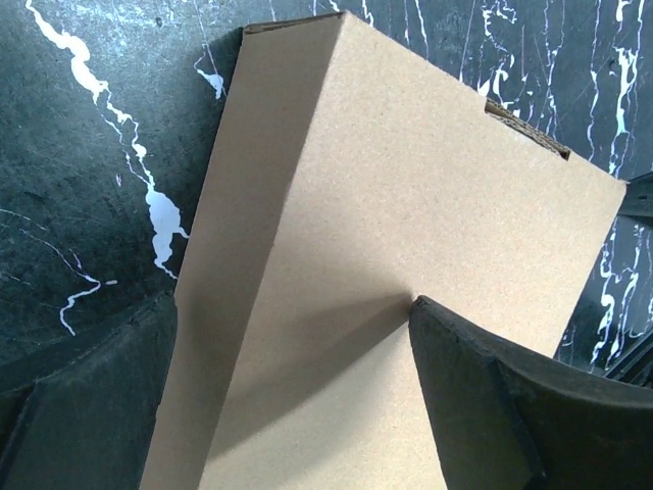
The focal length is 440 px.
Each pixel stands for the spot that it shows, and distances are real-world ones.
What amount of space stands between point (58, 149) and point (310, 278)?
87mm

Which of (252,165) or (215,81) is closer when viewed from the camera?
(252,165)

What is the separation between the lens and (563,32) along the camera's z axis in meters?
0.256

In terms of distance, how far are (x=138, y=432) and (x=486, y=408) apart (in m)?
0.084

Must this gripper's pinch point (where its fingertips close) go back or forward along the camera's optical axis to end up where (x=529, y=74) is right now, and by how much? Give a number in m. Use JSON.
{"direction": "forward", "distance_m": 0.101}

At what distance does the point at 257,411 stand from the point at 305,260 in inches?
1.86

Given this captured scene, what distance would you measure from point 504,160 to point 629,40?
0.721 ft

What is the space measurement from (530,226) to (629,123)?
0.223 metres

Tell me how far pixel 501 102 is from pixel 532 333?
0.123m

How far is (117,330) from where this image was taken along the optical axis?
0.101m

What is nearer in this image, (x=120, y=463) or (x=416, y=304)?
(x=120, y=463)

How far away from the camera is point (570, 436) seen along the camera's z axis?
63 mm

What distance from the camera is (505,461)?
82 mm

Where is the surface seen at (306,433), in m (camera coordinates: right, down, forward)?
(-0.007, 0.061, 0.142)

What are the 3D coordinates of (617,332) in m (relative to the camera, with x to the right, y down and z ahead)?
(0.295, 0.089, 0.462)

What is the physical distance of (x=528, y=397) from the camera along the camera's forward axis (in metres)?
0.075

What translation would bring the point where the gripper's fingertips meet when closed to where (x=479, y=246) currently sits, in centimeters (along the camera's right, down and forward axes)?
(6.7, -1.9, 1.6)

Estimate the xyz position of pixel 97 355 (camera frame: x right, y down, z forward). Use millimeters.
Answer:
(-48, 23, 88)

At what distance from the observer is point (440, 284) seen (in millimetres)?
157

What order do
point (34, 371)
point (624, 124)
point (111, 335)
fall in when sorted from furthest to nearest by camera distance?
point (624, 124) → point (111, 335) → point (34, 371)

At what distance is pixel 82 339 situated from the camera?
9.6cm

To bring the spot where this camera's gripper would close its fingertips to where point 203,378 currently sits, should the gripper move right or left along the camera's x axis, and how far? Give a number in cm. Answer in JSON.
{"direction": "left", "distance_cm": 2.6}

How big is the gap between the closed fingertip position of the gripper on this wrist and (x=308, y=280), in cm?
2.6

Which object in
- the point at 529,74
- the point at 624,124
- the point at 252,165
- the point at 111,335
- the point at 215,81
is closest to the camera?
the point at 111,335

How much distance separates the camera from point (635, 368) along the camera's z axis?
51.6 centimetres

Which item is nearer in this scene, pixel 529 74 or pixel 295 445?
pixel 295 445

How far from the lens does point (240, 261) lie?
5.06 inches
